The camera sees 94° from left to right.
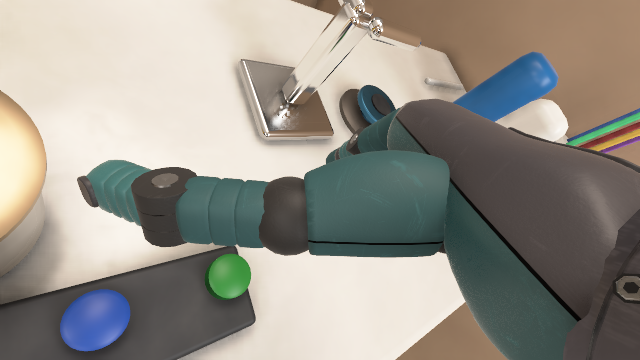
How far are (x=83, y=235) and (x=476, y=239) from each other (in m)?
0.30

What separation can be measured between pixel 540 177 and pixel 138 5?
476 mm

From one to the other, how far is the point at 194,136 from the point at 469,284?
0.34 metres

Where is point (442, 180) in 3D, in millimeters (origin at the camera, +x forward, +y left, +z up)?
(75, -31, 0)

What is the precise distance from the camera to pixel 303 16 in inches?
23.07

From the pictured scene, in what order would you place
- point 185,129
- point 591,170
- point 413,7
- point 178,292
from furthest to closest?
point 413,7 → point 185,129 → point 178,292 → point 591,170

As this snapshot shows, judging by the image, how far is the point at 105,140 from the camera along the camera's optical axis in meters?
0.29

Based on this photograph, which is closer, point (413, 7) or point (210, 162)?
point (210, 162)

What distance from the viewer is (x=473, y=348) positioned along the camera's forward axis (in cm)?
101.3

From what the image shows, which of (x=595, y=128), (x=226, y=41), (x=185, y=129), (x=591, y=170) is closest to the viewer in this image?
(x=591, y=170)

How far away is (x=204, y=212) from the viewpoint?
0.255ft

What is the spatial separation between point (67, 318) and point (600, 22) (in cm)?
107.0

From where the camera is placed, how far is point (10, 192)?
0.535ft

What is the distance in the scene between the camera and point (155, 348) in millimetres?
235

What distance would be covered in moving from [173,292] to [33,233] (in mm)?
108

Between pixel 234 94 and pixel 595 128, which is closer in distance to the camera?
pixel 234 94

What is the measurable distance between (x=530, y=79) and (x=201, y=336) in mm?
741

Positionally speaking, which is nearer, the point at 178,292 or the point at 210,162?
the point at 178,292

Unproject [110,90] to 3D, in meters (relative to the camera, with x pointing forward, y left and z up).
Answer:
(0.316, 0.222, 0.095)

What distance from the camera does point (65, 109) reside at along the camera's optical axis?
11.21 inches

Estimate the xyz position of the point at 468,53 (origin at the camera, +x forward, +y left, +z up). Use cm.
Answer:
(92.6, -46.1, 39.2)

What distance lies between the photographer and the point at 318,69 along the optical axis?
1.229ft

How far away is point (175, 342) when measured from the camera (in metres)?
0.24
